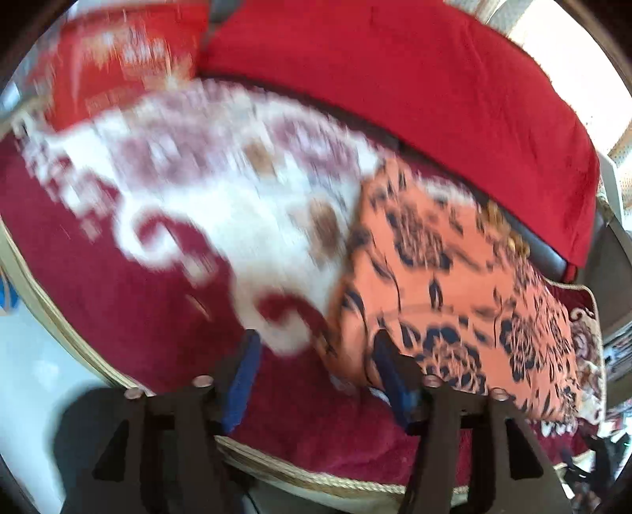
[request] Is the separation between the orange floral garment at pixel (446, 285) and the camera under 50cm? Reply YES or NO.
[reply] YES
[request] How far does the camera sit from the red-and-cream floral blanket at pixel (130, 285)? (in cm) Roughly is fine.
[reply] 14
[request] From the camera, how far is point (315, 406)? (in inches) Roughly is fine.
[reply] 6
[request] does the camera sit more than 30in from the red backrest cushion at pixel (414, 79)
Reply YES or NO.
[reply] NO
